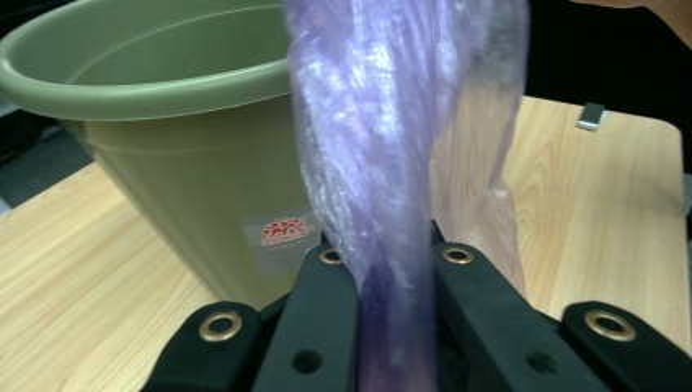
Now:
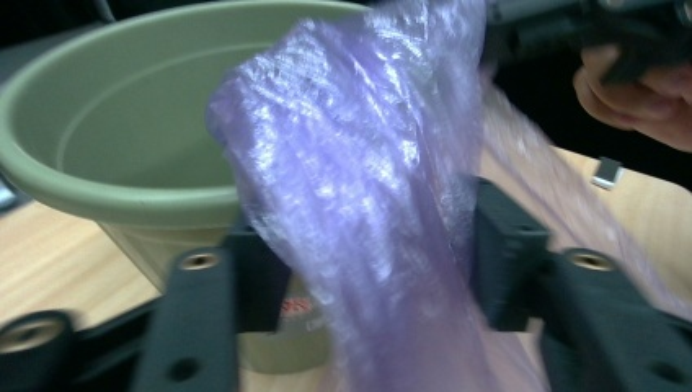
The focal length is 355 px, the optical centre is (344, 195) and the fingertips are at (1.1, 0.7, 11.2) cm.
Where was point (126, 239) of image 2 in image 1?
[125, 159]
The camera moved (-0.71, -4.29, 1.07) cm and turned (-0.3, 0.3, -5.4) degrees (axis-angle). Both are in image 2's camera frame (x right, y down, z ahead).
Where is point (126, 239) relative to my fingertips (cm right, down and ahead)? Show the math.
Same point in image 1: (125, 159)
Lens distortion: small
With the camera's turn undone = (125, 159) rotated by (0.3, -0.3, 5.4) degrees = (127, 136)
Disparity in y = 136 − 239 = -103 px
Pixels from centre = 136 − 195 = -59 px
Depth = (focal length × move down − pixels from centre × move ahead) ÷ disparity = (355 × (-4.29) − (-59) × 1.07) ÷ (-103) = (-1522.95 − (-63.13)) ÷ (-103) = -1459.82 ÷ (-103) = 14.2 cm
Right of the camera = (x − centre x) × depth ÷ focal length = (126 − 344) × 14.2 ÷ 355 = -8.7 cm
Down from the camera = (y − centre y) × depth ÷ focal length = (239 − 195) × 14.2 ÷ 355 = 1.8 cm
From the fingertips = (right, down, depth) − fingertips = (-8.7, 1.8, 14.2) − (1.1, 0.7, 11.2) = (-9.8, 1.1, 3.0) cm
Between the fingers? no
